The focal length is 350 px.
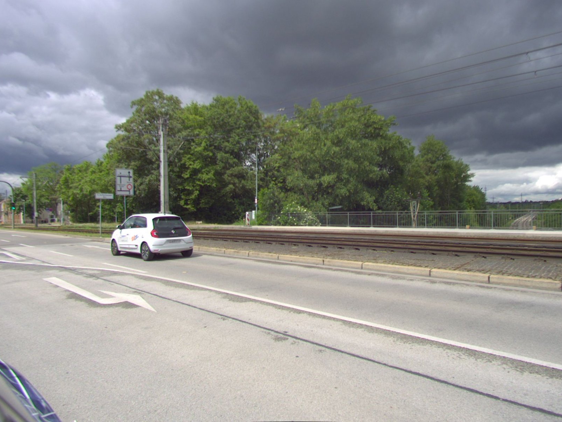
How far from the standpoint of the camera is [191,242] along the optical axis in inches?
439

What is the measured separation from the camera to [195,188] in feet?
161

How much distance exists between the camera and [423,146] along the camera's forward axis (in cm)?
6151

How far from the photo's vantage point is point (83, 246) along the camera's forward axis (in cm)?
1877

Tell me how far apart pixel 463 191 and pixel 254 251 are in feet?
221

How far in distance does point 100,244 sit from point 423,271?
17.7 m

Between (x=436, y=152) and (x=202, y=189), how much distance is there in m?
39.9

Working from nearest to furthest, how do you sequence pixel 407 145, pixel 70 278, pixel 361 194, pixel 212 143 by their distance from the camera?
pixel 70 278 < pixel 361 194 < pixel 407 145 < pixel 212 143

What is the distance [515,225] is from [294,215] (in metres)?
17.4

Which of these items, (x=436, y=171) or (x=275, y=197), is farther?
(x=436, y=171)

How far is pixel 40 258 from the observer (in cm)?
1345

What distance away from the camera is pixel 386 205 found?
129ft

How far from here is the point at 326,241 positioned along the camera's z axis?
15324 mm

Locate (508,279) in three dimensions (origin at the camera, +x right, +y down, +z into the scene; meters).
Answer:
(4.51, 1.32, 6.75)

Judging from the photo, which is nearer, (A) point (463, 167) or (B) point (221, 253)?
(B) point (221, 253)

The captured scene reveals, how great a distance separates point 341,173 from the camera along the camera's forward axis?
105ft

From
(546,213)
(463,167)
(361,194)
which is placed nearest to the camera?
(546,213)

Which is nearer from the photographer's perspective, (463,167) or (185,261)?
(185,261)

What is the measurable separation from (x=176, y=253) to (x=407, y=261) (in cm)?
677

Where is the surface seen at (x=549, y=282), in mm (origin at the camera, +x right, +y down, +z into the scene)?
(5011, 1299, 6309)

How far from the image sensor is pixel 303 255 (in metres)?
11.0

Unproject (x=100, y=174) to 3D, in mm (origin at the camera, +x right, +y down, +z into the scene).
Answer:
(-32609, -6423, 65176)

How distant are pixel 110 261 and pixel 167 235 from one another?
9.74 feet
